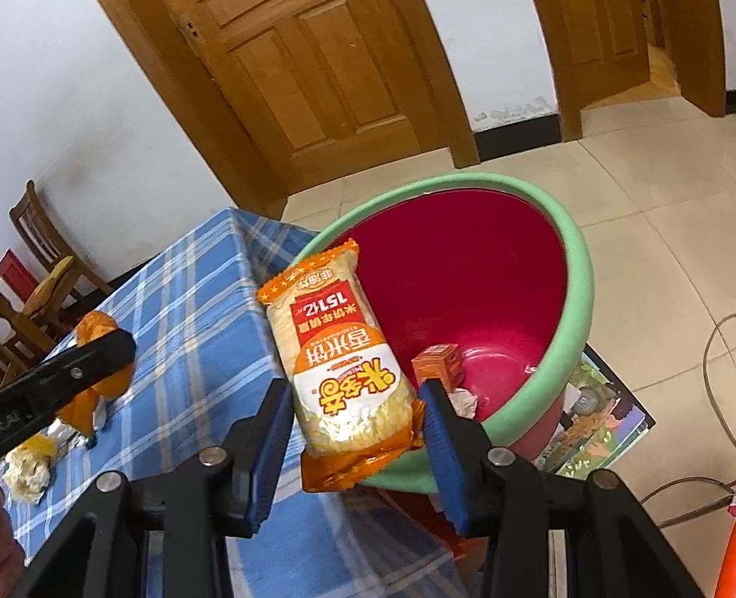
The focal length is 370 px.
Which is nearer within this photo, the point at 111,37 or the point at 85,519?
the point at 85,519

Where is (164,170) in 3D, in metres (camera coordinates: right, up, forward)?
(-0.853, 0.541, 1.294)

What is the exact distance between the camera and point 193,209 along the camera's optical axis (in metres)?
1.456

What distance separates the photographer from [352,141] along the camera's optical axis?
4.795ft

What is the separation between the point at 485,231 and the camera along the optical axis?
0.316 meters

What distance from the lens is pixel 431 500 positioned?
37.1 cm

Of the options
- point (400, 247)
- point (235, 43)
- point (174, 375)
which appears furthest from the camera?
point (235, 43)

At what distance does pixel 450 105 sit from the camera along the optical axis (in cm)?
110.6

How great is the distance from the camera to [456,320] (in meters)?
0.434

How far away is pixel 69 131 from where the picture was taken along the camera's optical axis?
42.32 inches

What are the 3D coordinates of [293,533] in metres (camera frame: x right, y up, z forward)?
(-0.035, -0.113, 0.146)

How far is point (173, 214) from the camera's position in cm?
146.6

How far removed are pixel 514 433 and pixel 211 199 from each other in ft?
5.057

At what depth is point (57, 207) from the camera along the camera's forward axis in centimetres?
135.5

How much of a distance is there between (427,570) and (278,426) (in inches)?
6.56

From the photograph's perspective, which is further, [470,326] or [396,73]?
[396,73]

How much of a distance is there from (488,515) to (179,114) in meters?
1.477

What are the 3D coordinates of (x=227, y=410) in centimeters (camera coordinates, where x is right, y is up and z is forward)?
(-9.0, -7.1, 21.4)

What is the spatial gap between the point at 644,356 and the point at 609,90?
1.387 m

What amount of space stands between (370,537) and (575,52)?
175.8cm

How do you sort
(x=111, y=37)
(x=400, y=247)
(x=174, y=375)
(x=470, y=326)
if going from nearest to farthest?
(x=174, y=375), (x=400, y=247), (x=470, y=326), (x=111, y=37)

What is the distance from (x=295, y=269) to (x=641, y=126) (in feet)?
5.345

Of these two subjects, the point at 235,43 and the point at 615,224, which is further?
the point at 235,43
